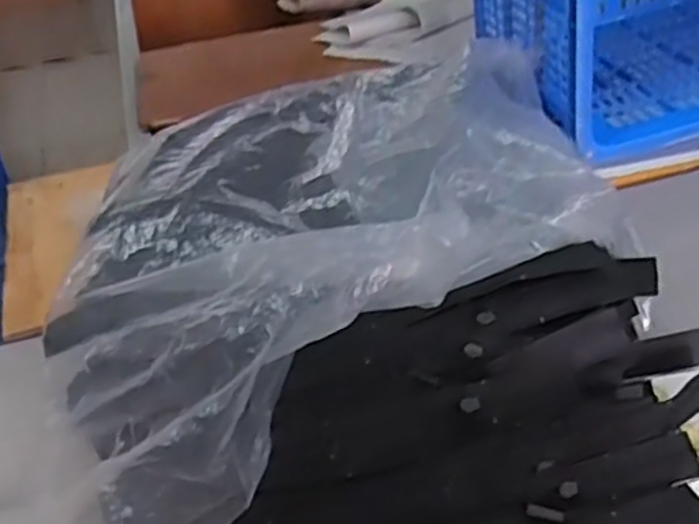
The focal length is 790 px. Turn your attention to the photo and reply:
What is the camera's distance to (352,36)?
3.754ft

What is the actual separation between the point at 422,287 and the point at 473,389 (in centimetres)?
9.9

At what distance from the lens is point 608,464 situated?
530 millimetres

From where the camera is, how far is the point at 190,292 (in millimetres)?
502

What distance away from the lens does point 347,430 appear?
1.791 ft

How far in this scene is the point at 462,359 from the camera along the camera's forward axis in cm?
55.6

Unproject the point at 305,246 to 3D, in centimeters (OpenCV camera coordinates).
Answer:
(-2.6, -0.9, 46.0)

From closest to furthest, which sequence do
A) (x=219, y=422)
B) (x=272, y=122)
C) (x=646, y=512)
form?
1. (x=219, y=422)
2. (x=646, y=512)
3. (x=272, y=122)

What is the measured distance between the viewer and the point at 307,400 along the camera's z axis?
1.817 feet

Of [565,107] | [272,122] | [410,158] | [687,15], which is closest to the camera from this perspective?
[410,158]

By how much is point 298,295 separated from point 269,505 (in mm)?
164

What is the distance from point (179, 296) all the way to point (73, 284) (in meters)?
0.129

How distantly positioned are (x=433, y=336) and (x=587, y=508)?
5.95 inches

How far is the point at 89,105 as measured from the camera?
8.508 feet

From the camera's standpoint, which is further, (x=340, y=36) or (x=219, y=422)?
(x=340, y=36)

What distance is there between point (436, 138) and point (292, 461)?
26.6cm

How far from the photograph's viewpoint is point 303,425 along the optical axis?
1.789 ft

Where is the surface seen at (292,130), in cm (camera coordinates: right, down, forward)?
(-5.0, -11.6, 69.0)

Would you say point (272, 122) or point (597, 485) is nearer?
point (597, 485)

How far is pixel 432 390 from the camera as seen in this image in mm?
551

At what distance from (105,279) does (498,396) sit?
0.300m

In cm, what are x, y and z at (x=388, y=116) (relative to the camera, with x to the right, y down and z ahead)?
(3.3, -12.5, 67.6)

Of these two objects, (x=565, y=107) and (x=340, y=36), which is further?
(x=340, y=36)
